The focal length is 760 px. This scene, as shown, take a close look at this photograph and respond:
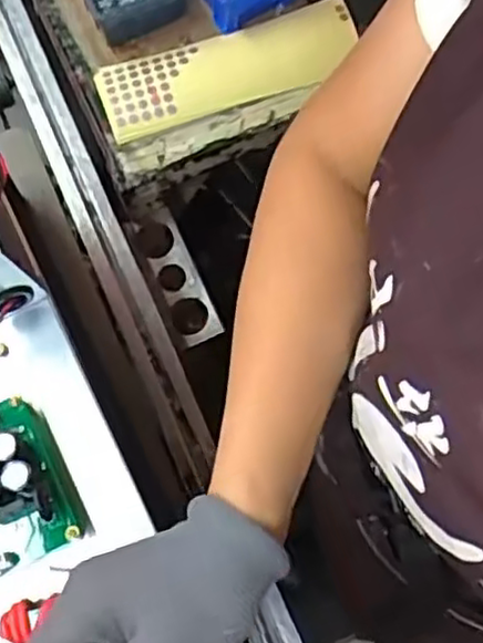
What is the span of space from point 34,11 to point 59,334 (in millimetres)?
504

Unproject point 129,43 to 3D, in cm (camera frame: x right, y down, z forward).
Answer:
(-11.6, -28.5, 77.8)

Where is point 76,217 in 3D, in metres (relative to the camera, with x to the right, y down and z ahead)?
(-0.163, -0.103, 0.745)

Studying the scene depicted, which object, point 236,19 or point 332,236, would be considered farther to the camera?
point 236,19

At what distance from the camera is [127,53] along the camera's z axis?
0.779 metres

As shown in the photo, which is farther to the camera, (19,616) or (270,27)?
(270,27)

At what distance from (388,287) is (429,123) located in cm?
6.6

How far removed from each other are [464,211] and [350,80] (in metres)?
0.132

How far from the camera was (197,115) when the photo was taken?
0.764 metres

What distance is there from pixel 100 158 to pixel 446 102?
1.725 feet

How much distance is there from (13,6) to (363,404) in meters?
0.677

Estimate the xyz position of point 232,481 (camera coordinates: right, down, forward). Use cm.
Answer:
(-0.4, 7.5, 35.2)

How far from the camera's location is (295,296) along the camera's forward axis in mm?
381

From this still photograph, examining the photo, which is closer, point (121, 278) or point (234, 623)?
point (234, 623)

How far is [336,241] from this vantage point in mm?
378

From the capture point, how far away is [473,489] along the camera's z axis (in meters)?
0.281

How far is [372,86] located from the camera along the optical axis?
36.1 centimetres

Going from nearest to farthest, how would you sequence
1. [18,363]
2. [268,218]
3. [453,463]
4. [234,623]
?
[453,463] → [234,623] → [268,218] → [18,363]

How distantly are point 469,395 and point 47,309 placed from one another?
0.929 ft

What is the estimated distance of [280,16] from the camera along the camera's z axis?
792 mm

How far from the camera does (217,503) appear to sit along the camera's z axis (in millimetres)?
350

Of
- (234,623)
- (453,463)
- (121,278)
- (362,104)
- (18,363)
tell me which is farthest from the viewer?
(121,278)

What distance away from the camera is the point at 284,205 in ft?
1.293
